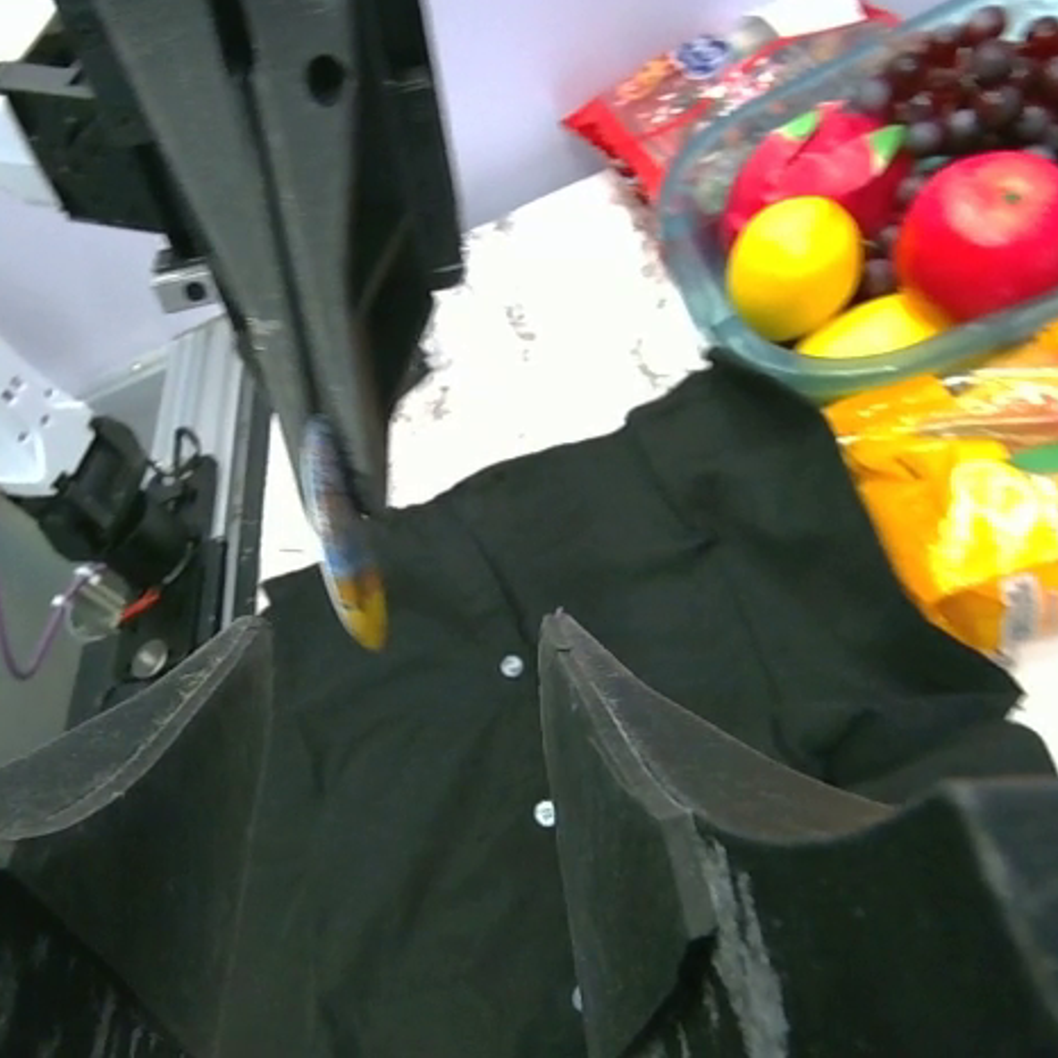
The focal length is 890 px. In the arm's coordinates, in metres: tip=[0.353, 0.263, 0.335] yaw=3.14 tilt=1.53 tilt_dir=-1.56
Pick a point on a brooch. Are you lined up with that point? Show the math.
Brooch: at (346, 564)
Spot straight below the gripper: (727, 973)
Gap right in the picture ~ -0.008 m
Gap up in the picture ~ 0.011 m
Picture right, in the arm's axes = (cos(yaw), sin(yaw)) = (cos(3.14), sin(3.14)) = (-1.000, 0.002)
Picture up, in the arm's axes = (-sin(yaw), cos(yaw)) = (-0.002, -1.000)
Move = gap right * picture right + gap up * picture up = -0.008 * (-1.000, 0.002) + 0.011 * (-0.002, -1.000) = (0.008, -0.011) m
New position = tip + move = (0.353, 0.263) + (0.008, -0.011) = (0.361, 0.252) m
Length of the move = sqrt(0.008**2 + (-0.011)**2) = 0.014 m
Lined up (within 0.02 m)? 0.014 < 0.02, so yes
